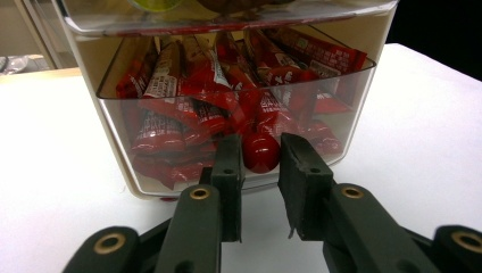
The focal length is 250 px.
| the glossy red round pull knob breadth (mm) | 13 |
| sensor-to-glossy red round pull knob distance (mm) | 88 |
